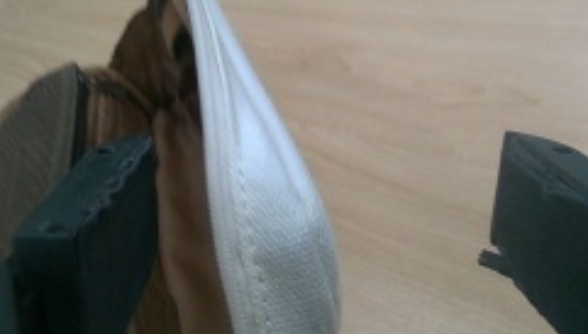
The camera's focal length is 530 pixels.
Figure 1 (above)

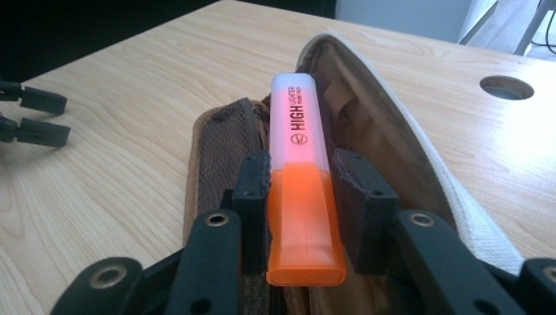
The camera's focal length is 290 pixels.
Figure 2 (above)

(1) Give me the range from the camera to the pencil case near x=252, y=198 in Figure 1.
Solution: About 9.7 centimeters.
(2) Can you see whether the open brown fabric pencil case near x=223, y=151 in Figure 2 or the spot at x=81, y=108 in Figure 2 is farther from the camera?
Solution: The spot at x=81, y=108 in Figure 2.
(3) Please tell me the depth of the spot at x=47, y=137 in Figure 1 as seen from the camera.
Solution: About 20.6 centimeters.
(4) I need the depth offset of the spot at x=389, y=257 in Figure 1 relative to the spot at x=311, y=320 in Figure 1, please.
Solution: About 10.5 centimeters.
